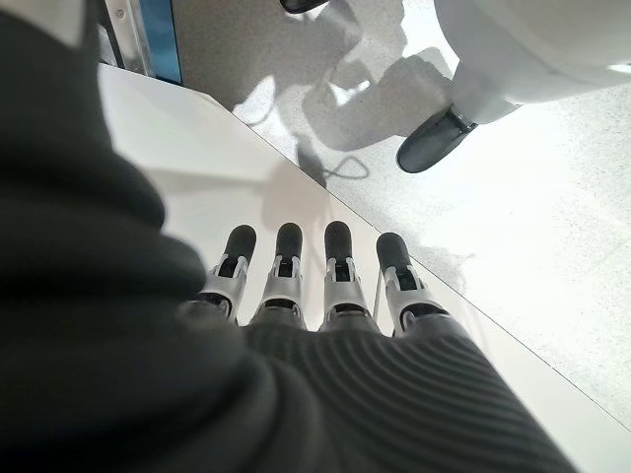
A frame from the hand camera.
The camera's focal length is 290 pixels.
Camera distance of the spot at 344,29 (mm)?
515
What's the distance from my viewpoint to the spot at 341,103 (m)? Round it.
0.55
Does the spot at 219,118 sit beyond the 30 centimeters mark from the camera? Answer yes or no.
yes
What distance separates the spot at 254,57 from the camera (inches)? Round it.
23
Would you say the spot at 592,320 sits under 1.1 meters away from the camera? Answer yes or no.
yes
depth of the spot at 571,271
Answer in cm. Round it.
50
